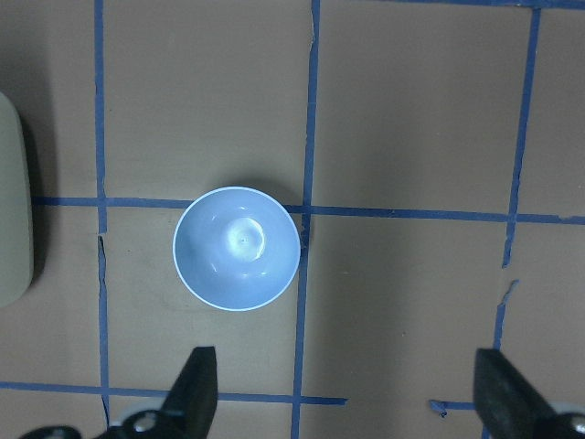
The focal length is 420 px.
Q1. Quick one: is the blue bowl at (236, 246) under 6 centimetres wide? (yes/no)
A1. no

Q2. What's the distance to the blue bowl at (236, 246) from the camera position? Report lengths in centimetres. Digits only.
A2. 49.6

